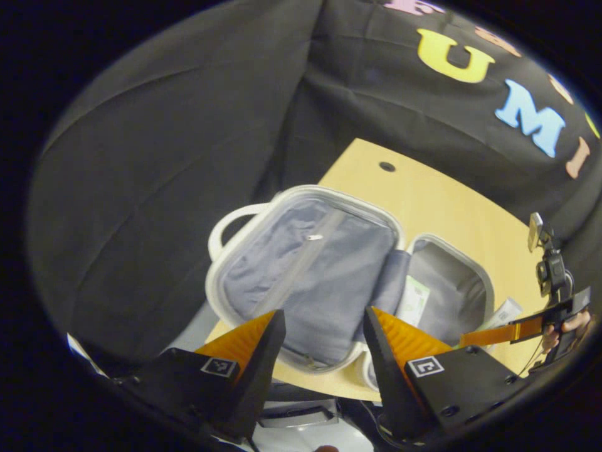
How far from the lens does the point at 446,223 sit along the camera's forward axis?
477 mm

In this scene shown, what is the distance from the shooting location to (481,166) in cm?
65.9

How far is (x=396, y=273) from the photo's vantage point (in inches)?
10.66

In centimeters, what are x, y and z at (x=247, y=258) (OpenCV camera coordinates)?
(-8.6, 5.7, 30.8)

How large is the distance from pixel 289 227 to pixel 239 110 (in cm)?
68.6

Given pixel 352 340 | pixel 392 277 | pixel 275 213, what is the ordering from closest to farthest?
pixel 352 340, pixel 392 277, pixel 275 213

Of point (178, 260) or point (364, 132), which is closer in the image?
point (178, 260)

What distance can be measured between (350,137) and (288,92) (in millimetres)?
459

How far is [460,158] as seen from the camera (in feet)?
2.334

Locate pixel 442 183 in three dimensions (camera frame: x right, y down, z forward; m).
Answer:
(0.534, -0.190, 0.614)

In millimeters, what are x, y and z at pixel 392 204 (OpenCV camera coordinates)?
(251, -69, 507)

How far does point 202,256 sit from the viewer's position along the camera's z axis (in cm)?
93.0

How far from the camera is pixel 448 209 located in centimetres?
51.5

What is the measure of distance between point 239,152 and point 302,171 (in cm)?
55.2

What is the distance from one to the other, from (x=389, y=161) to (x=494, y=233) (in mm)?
512

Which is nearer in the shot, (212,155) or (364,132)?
(212,155)

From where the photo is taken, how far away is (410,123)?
2.476 ft

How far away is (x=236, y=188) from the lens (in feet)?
3.194

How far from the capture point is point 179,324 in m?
0.858

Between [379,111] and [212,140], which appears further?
[379,111]

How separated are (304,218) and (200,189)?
22.96 inches

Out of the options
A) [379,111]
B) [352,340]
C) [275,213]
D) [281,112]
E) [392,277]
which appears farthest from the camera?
[281,112]

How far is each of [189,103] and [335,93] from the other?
0.747m
